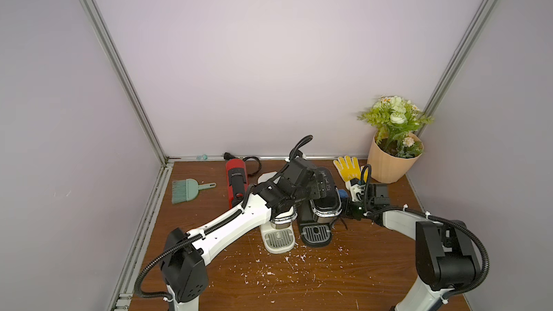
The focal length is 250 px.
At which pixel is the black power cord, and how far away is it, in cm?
(226, 156), 124.6 cm
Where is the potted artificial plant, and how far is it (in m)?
(397, 143), 1.054 m
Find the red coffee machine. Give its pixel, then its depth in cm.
(237, 173), 91.3 cm
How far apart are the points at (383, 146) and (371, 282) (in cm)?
55.4
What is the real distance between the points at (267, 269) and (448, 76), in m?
0.96
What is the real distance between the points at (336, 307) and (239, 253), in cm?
37.5
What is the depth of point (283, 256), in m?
0.91
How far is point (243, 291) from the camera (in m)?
0.85
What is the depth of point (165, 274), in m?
0.51
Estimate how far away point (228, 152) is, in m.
1.26
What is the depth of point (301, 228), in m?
0.96
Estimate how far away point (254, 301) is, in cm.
82.5
